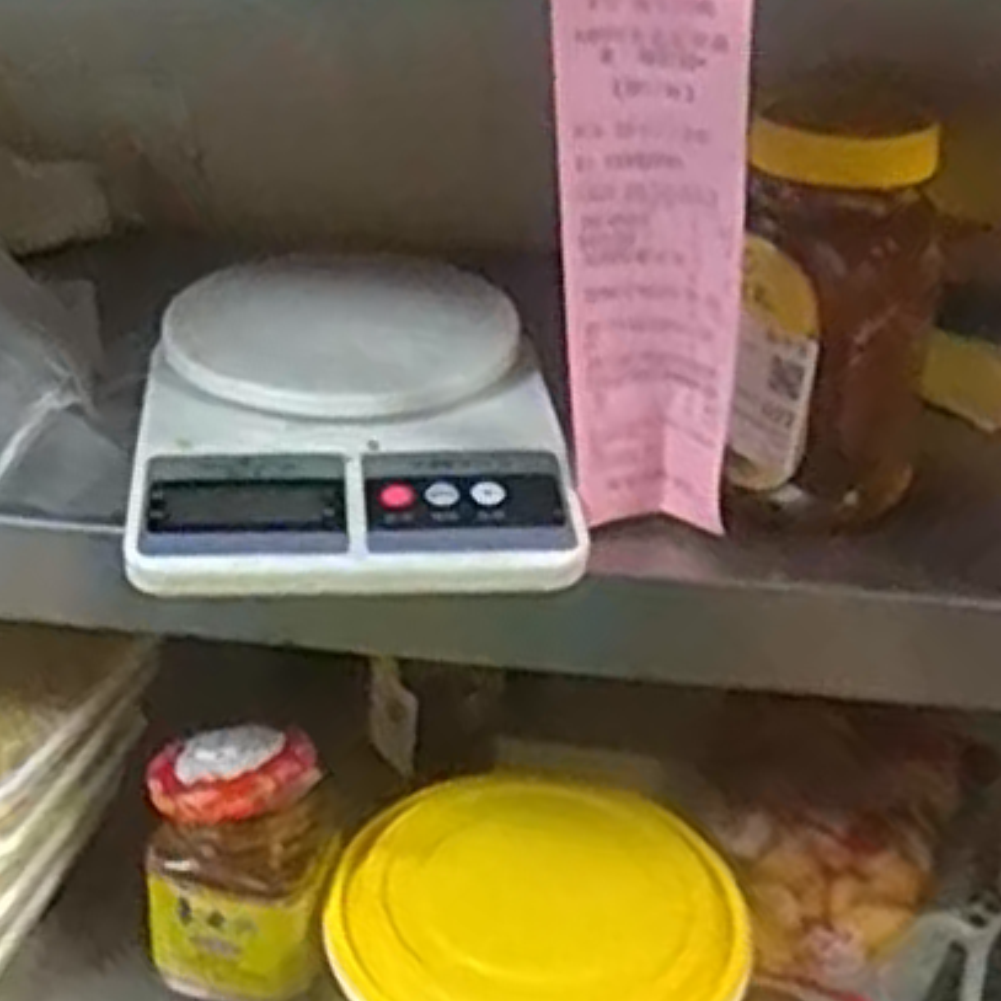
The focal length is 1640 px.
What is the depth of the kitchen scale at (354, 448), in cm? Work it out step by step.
Edge pixels: (124, 520), (585, 520)
Physical size ≈ 16.8 cm
Size in pixels = 585 - 124 = 461 px
Depth = focal length × physical size / size in pixels = 1640 × 16.8 / 461 = 59.8 cm
